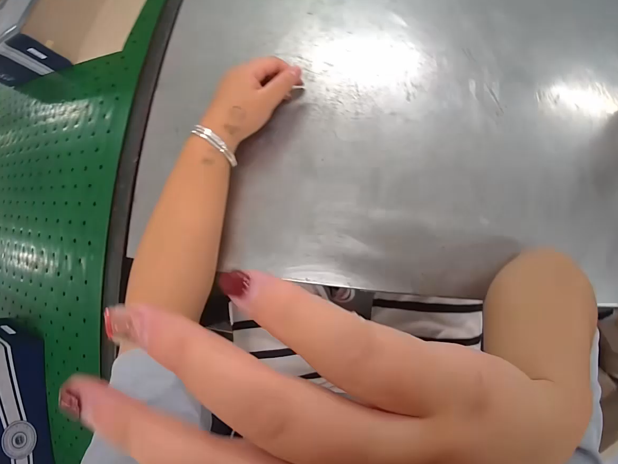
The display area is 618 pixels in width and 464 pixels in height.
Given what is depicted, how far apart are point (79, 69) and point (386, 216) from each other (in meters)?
0.632

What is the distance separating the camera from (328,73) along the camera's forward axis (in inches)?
14.64

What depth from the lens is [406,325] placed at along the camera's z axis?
439mm

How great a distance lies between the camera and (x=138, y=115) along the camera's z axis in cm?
41.1

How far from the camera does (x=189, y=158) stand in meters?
0.314

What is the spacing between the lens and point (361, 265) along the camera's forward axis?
33.7cm

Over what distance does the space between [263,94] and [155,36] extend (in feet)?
0.973

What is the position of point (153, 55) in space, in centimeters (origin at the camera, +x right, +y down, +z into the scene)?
(-23.9, -28.9, 42.3)

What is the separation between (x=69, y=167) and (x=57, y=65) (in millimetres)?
274

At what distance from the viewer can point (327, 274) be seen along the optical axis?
34.1cm

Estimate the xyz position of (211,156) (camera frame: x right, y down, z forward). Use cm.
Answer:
(-9.8, -7.8, 31.5)

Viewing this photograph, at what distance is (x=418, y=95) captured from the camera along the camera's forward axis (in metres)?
0.347

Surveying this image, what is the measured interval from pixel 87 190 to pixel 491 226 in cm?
55.2

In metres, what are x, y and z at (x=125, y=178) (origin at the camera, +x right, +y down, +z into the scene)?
(-0.256, -0.078, 0.401)

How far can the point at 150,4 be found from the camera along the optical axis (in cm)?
45.3

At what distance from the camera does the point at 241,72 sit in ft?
1.069
